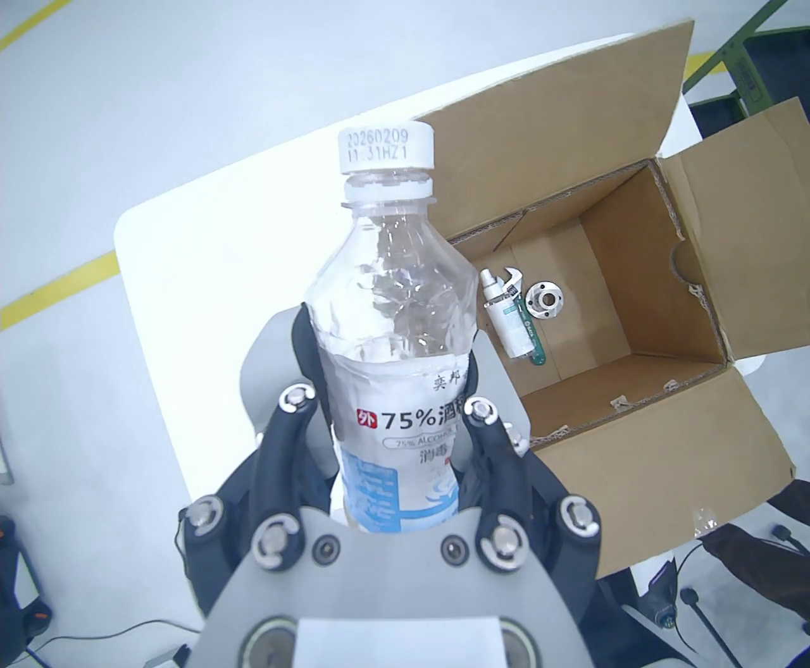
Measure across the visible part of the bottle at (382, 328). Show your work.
Real size ≈ 5.6 cm
Opposite edges: (318, 341), (475, 311)
Size in pixels = √((475 - 318)² + (341 - 311)²) = 160 px
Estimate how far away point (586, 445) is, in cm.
29.1
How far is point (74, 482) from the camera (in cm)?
115.4
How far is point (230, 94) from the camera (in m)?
1.187
